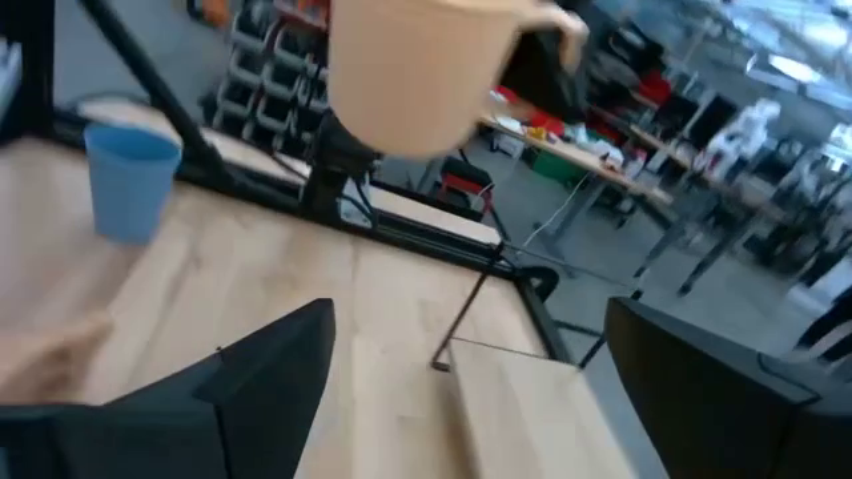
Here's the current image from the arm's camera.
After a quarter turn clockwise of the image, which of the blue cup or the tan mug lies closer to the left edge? the blue cup
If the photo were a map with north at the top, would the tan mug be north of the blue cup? yes
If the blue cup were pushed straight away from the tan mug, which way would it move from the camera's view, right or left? left
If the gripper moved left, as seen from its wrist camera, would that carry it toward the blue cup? yes
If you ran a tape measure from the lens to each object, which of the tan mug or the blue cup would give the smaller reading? the tan mug
